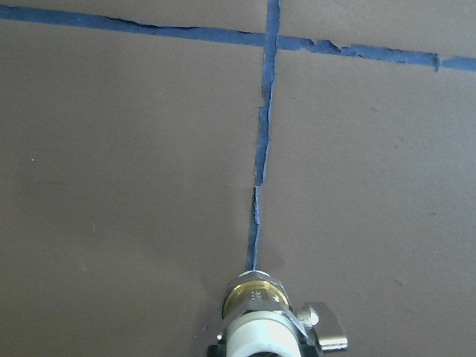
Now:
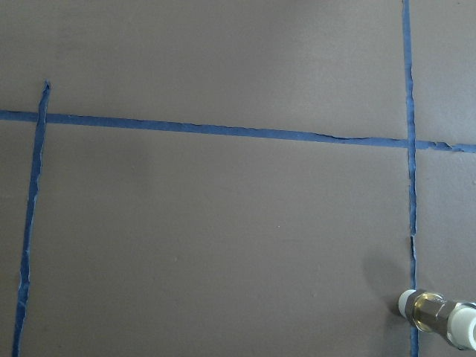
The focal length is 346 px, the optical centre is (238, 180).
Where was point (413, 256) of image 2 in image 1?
[255, 218]
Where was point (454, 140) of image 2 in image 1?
[346, 39]
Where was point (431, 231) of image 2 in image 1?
[291, 181]
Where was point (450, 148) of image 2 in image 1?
[338, 50]
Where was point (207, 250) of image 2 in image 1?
out of view
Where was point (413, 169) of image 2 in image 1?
[269, 82]
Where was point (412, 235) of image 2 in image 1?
[256, 185]
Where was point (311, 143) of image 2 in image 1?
[99, 32]
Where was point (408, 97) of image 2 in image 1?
out of view
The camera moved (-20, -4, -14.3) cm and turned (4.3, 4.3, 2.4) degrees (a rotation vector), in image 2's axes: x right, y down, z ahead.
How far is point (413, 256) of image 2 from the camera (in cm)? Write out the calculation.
Same point in image 1: (255, 218)
Lens distortion: small
Corrected for the turn = (255, 218) rotated by (-4.3, -4.3, -2.4) degrees = (231, 244)
Disparity in x = 231 - 413 = -182 px
Pixels from centre = 231 - 238 = -7 px
Depth = (focal length * move right - pixels from centre * move ahead) / disparity = (346 * (-20) - (-7) * (-14.3)) / (-182) = (-6920 - 100.1) / (-182) = -7020.1 / (-182) = 38.6 cm
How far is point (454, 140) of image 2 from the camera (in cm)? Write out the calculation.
Same point in image 1: (346, 39)
Lens distortion: small
Corrected for the turn = (346, 39) rotated by (-4.3, -4.3, -2.4) degrees = (310, 67)
Disparity in x = 310 - 454 = -144 px
Pixels from centre = 310 - 238 = 72 px
Depth = (focal length * move right - pixels from centre * move ahead) / disparity = (346 * (-20) - 72 * (-14.3)) / (-144) = (-6920 - (-1029.6)) / (-144) = -5890.4 / (-144) = 40.9 cm
